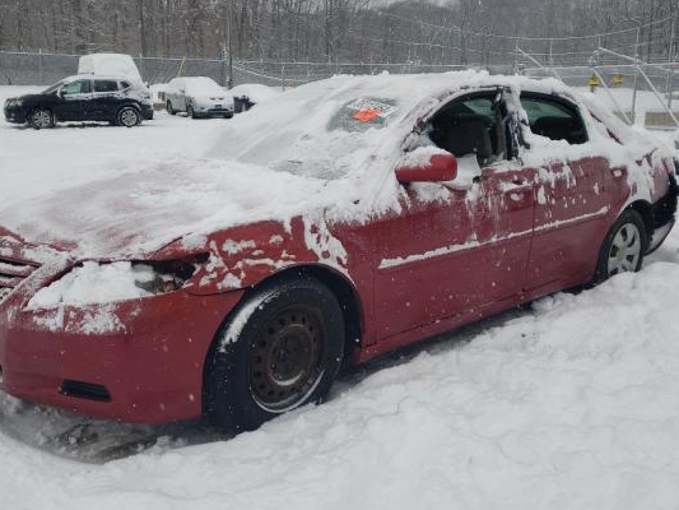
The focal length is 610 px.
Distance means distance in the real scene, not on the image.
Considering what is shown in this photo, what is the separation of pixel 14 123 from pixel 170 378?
57.9ft

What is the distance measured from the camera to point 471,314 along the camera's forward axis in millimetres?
3634

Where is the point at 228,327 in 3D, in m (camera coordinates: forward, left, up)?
(2.60, 0.47, -0.31)

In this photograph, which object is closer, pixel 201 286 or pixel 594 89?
pixel 201 286

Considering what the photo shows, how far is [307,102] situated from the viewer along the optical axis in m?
4.07

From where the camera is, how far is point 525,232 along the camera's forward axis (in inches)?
150

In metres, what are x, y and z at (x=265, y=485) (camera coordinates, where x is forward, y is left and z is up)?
(2.36, 0.28, -0.88)

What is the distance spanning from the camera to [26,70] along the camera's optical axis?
3022 centimetres

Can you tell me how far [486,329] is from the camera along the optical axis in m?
4.05

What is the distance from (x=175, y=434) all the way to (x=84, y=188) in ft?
4.82

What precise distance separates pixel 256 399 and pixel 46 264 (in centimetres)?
107

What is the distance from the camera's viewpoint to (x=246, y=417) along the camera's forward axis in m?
2.72

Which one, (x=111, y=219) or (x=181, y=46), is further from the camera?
(x=181, y=46)

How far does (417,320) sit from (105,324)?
164 centimetres

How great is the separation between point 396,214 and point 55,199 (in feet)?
5.91

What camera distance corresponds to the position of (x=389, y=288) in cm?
314

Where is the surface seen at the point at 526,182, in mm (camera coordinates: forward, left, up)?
(3795, -1151, 442)

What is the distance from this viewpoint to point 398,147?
10.7 feet

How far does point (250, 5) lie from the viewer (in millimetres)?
58880

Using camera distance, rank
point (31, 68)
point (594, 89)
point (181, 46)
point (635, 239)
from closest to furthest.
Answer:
point (635, 239), point (594, 89), point (31, 68), point (181, 46)

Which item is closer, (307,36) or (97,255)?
(97,255)

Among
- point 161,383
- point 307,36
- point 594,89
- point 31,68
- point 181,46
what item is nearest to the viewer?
point 161,383

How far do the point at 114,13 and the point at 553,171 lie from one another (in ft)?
177
